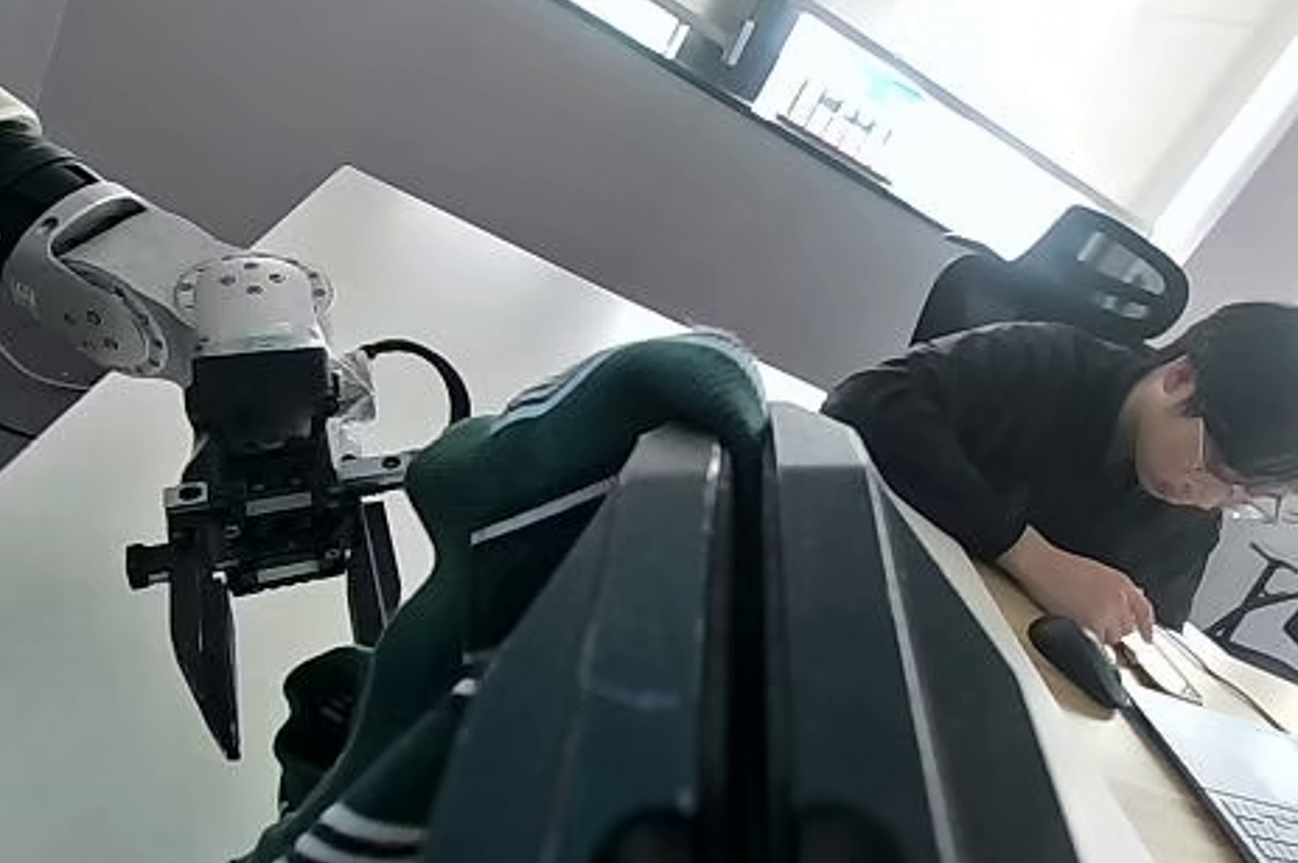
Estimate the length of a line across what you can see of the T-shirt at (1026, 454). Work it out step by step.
Physical size ≈ 31.0 cm
Edge pixels: (990, 559), (1071, 329)
Size in pixels = √((1071 − 990)² + (559 − 329)²) = 244 px
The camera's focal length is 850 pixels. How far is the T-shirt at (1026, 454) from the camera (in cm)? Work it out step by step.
Distance from the camera = focal length × physical size / size in pixels = 850 × 31.0 / 244 = 108.0 cm
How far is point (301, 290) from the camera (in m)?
0.330
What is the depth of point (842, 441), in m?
0.089
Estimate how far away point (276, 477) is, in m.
0.286
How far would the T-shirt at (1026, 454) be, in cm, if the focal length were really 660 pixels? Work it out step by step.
Distance from the camera = focal length × physical size / size in pixels = 660 × 31.0 / 244 = 83.9 cm
